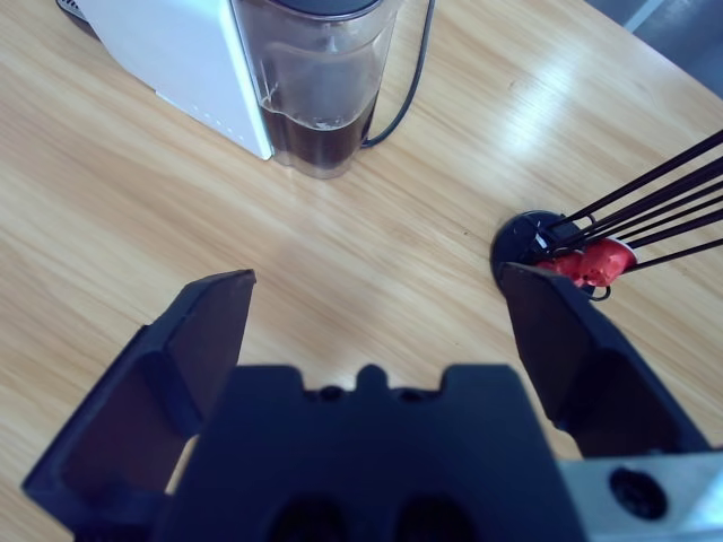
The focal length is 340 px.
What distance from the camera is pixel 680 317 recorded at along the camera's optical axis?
355mm

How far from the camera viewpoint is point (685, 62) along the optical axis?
143.1 cm

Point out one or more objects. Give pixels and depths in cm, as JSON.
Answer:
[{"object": "tank", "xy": [322, 101], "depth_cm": 22.0}]

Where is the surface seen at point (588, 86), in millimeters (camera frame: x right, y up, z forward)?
(258, 239, 393)

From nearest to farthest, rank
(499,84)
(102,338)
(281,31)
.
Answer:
(281,31)
(102,338)
(499,84)

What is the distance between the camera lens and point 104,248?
284mm

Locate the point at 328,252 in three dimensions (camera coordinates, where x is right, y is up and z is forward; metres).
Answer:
(-0.039, 0.032, 0.313)

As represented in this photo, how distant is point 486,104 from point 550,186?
0.115 m

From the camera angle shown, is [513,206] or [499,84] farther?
[499,84]

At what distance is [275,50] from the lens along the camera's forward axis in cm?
18.7

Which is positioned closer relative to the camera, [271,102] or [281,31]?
[281,31]

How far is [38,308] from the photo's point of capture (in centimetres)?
26.8

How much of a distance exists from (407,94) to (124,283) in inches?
12.87

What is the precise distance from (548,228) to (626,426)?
0.989 feet

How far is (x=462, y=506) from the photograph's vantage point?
42mm

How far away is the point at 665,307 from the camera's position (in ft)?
1.161

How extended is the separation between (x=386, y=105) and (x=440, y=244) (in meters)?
0.157

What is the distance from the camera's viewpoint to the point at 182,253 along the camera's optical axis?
29.3cm
